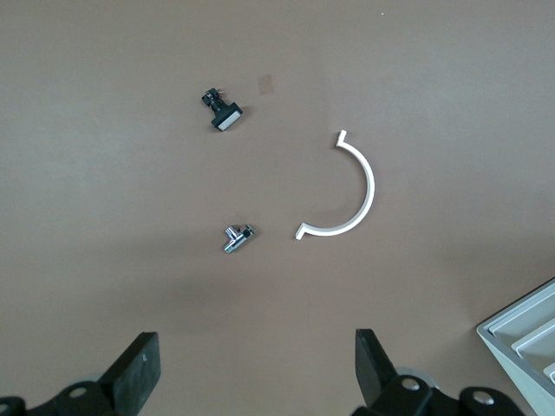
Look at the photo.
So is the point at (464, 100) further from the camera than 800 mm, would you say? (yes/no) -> No.
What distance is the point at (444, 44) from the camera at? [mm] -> 532 mm.
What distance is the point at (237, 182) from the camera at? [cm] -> 58.0 cm.
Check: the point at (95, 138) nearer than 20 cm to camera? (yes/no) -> No.
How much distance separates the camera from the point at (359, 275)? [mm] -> 594 mm.
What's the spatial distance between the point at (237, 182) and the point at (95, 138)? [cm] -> 25.8 cm.
